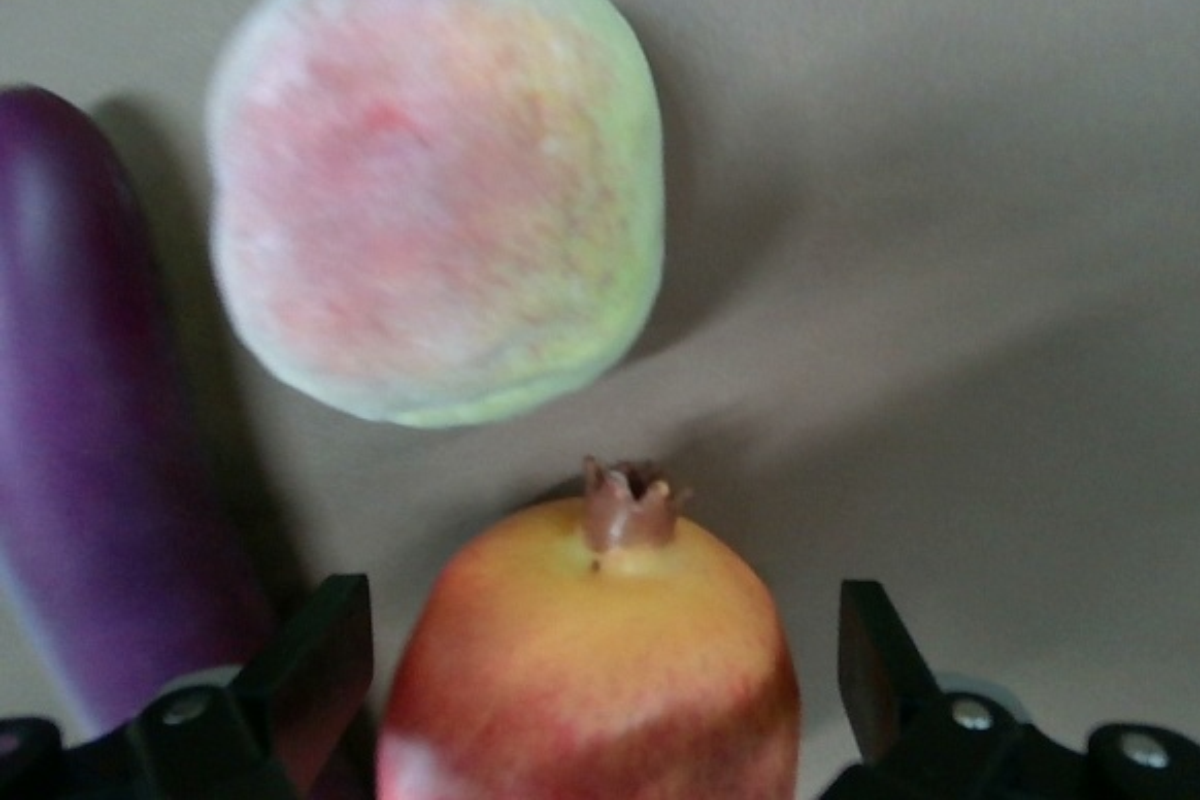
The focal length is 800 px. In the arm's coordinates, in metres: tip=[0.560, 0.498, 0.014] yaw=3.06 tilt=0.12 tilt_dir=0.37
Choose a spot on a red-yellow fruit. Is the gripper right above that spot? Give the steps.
Red-yellow fruit: pixel (596, 656)
Spot straight below the gripper: (612, 598)
Gap right in the image ≈ 0.005 m
Gap up in the image ≈ 0.013 m (measured parallel to the ground, though from here the point appears below the landing spot)
Image right, in the arm's axes = (cos(yaw), sin(yaw)) = (cos(3.06), sin(3.06)) = (-0.997, 0.082)
Image up, in the arm's axes = (-sin(yaw), cos(yaw)) = (-0.082, -0.997)
Move = gap right * image right + gap up * image up = 0.005 * (-0.997, 0.082) + 0.013 * (-0.082, -0.997) = (-0.006, -0.013) m
Goal = tip + move = (0.560, 0.498) + (-0.006, -0.013) = (0.554, 0.485) m
Length of the move = sqrt((-0.006)^2 + (-0.013)^2) = 0.014 m
Lined up (within 0.02 m)? 0.014 < 0.02, so yes
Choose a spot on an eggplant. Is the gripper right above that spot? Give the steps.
Eggplant: pixel (104, 448)
Spot straight below the gripper: (612, 598)
Gap right in the image ≈ -0.097 m
Gap up in the image ≈ 0.034 m
Image right, in the arm's axes = (cos(yaw), sin(yaw)) = (cos(3.06), sin(3.06)) = (-0.997, 0.082)
Image up, in the arm's axes = (-sin(yaw), cos(yaw)) = (-0.082, -0.997)
Move = gap right * image right + gap up * image up = -0.097 * (-0.997, 0.082) + 0.034 * (-0.082, -0.997) = (0.094, -0.042) m
Goal = tip + move = (0.560, 0.498) + (0.094, -0.042) = (0.654, 0.456) m
Length of the move = sqrt(0.094^2 + (-0.042)^2) = 0.103 m
Lined up (within 0.02 m)? 0.103 >= 0.02, so no
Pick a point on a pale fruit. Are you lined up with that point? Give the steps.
Pale fruit: pixel (436, 182)
Spot straight below the gripper: (612, 598)
Gap right in the image ≈ -0.012 m
Gap up in the image ≈ 0.085 m
Image right, in the arm's axes = (cos(yaw), sin(yaw)) = (cos(3.06), sin(3.06)) = (-0.997, 0.082)
Image up, in the arm's axes = (-sin(yaw), cos(yaw)) = (-0.082, -0.997)
Move = gap right * image right + gap up * image up = -0.012 * (-0.997, 0.082) + 0.085 * (-0.082, -0.997) = (0.005, -0.086) m
Goal = tip + move = (0.560, 0.498) + (0.005, -0.086) = (0.565, 0.412) m
Length of the move = sqrt(0.005^2 + (-0.086)^2) = 0.086 m
Lined up (within 0.02 m)? 0.086 >= 0.02, so no
